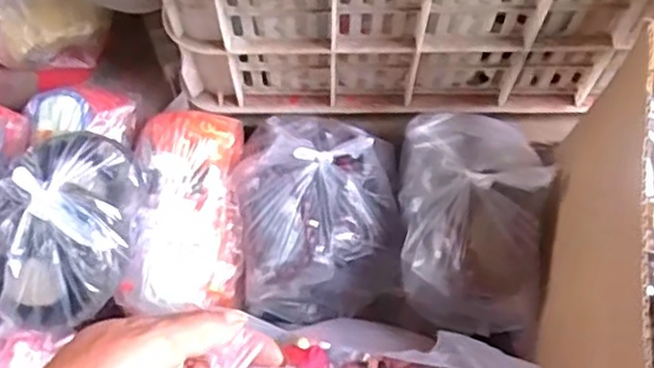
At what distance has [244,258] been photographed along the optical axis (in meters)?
0.59

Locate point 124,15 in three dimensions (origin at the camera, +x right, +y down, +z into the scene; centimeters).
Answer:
(-19.5, -16.2, 69.9)

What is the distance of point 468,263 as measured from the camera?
0.56 meters

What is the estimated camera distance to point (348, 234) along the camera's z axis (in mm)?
576

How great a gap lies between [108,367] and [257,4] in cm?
31.7

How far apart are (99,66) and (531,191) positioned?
414 mm

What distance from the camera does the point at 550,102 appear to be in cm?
66.6

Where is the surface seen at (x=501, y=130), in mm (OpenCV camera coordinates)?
(146, -45, 638)

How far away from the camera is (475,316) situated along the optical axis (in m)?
0.58

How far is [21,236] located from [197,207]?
0.449 ft

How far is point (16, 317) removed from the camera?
54.6 centimetres

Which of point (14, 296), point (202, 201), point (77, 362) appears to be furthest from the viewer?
point (202, 201)

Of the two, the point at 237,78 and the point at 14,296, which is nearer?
the point at 14,296

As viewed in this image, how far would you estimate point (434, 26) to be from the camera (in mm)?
564

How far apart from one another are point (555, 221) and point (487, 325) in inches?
3.78

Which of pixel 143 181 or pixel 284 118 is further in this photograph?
pixel 284 118

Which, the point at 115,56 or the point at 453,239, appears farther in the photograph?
the point at 115,56

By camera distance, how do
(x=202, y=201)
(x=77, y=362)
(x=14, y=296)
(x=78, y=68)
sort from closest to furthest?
(x=77, y=362), (x=14, y=296), (x=202, y=201), (x=78, y=68)

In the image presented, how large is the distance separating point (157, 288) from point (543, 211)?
1.011 ft

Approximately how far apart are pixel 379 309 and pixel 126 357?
1.170 feet

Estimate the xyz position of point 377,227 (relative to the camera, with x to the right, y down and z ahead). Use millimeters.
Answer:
(39, 34, 586)

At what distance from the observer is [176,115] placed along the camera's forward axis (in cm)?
61.9

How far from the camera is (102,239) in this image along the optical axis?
52.1 cm
